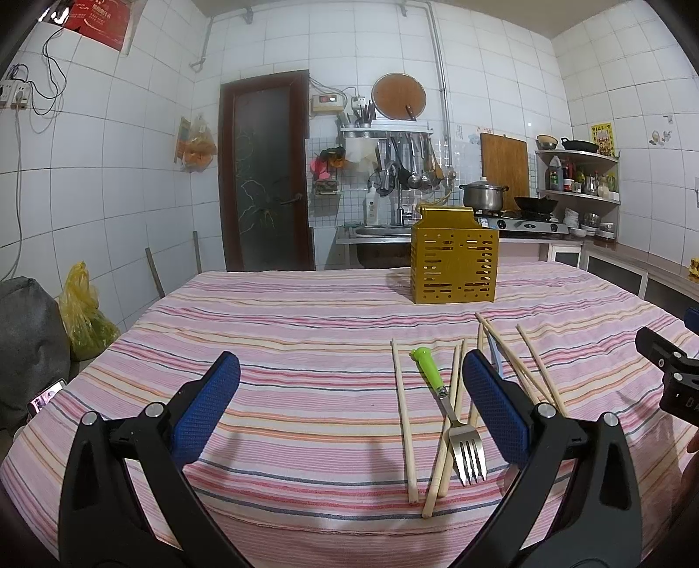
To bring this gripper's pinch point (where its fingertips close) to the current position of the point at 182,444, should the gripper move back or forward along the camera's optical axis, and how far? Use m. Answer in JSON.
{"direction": "back", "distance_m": 0.075}

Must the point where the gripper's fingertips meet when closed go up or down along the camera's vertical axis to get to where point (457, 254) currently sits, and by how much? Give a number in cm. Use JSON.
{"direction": "up", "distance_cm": 7.5}

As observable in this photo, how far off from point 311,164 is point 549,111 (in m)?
2.088

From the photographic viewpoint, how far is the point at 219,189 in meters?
1.676

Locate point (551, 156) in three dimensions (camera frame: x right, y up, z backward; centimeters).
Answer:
(156.9, 94.7, -150.3)

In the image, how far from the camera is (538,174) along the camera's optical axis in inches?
64.99

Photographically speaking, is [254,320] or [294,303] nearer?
[254,320]

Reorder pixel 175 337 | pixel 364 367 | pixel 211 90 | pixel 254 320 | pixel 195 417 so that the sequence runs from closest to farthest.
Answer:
pixel 195 417 → pixel 364 367 → pixel 175 337 → pixel 254 320 → pixel 211 90

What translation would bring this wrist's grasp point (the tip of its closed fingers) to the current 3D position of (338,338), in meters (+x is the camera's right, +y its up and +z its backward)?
(-0.014, -0.044, -0.217)

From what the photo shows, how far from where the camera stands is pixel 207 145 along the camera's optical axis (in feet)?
4.912

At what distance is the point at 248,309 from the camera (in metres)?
0.439

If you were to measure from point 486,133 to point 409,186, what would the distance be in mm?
794

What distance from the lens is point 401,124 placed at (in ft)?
5.007

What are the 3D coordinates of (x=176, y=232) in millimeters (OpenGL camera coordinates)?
(-1145, 302, -1507)

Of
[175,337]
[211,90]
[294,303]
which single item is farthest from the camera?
[211,90]

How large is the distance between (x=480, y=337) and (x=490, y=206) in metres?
1.274

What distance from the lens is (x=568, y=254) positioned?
1240 mm

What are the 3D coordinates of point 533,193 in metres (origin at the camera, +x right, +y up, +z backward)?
(1.454, 0.672, -1.699)

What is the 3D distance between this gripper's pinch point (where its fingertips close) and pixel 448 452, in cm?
12.7

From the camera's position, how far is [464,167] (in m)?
1.639

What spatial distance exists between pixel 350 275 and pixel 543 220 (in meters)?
1.476

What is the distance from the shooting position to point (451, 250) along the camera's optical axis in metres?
0.429

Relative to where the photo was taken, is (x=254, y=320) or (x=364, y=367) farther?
(x=254, y=320)

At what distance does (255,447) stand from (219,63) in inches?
91.44

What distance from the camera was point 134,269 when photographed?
43.01 inches

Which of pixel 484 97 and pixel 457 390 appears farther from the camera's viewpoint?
pixel 484 97

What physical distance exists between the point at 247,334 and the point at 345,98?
1.706 meters
